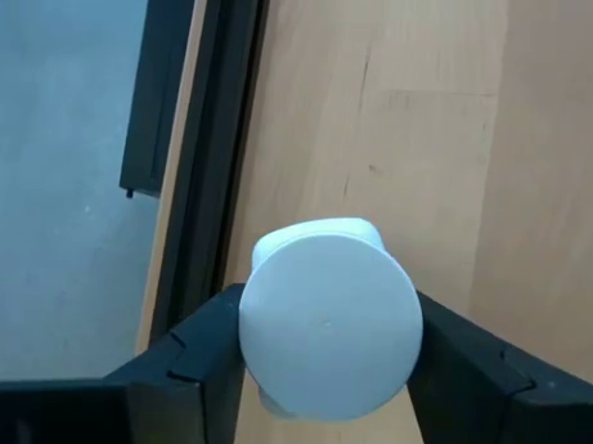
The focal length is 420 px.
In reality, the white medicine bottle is 37 mm wide.
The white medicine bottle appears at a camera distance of 95 mm.
